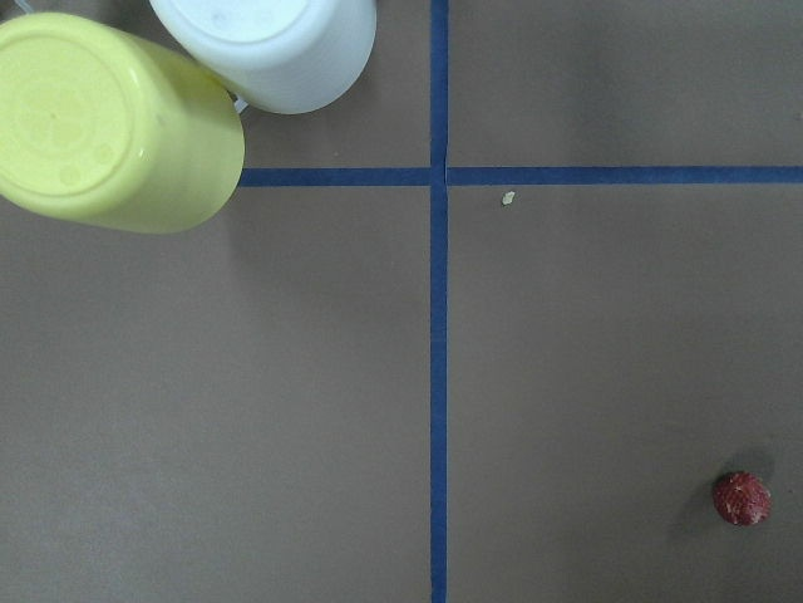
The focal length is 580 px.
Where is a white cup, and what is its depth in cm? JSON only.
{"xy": [289, 55], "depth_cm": 17.2}
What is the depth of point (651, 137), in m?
0.325
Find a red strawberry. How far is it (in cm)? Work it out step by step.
Pixel: (743, 503)
Edges: (714, 503), (769, 495)
Size in pixels = sqrt((769 - 714)**2 + (503 - 495)**2) = 56 px
Physical size ~ 3.1 cm
Depth = focal length * physical size / size in pixels = 580 * 3.1 / 56 = 32.1 cm
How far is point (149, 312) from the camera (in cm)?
32.7
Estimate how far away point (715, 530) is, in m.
0.366
